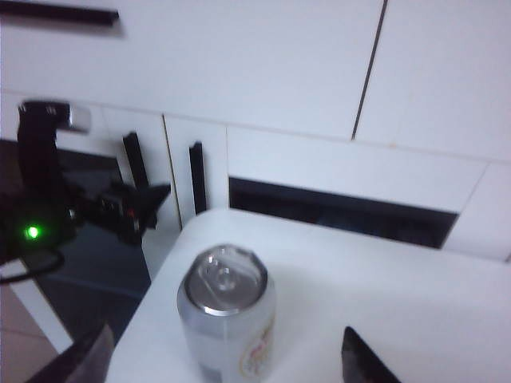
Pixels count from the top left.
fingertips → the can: 0.127 meters
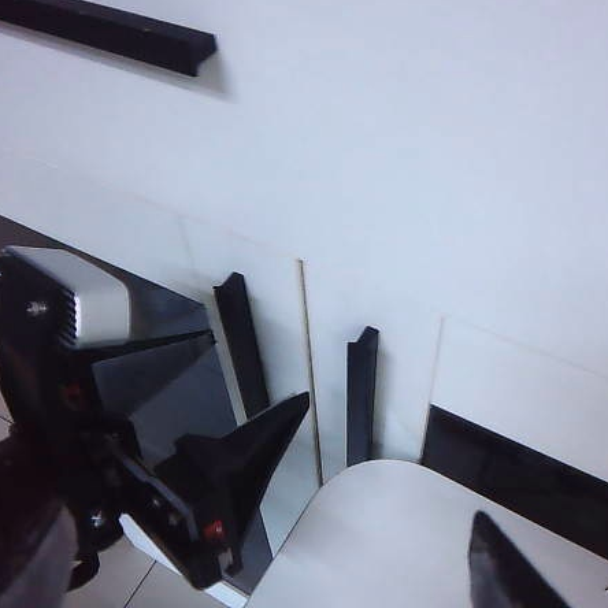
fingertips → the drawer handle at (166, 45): 0.177 meters
